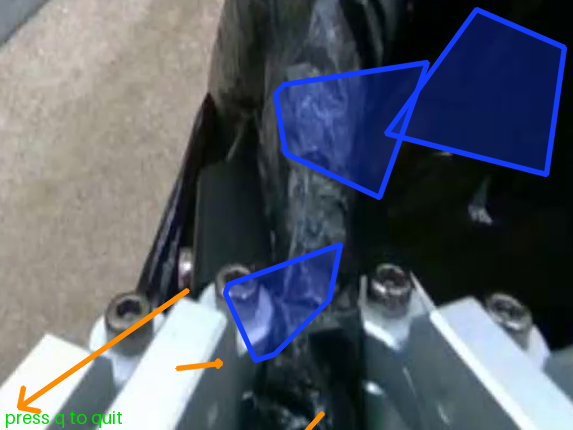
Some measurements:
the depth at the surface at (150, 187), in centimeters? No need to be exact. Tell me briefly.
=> Depth: 46 cm.
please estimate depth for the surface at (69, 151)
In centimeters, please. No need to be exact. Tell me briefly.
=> 46 cm or so.
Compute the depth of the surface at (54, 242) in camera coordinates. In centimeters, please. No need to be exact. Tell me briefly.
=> Roughly 43 cm from the viewpoint.
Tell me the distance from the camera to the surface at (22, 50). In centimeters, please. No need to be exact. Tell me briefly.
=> Around 49 cm.
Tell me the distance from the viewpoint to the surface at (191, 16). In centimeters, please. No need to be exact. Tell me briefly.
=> Estimated at 54 cm.
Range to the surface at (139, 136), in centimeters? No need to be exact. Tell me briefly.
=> It's 48 cm away.
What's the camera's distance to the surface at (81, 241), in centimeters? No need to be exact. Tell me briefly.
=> Somewhere near 43 cm.
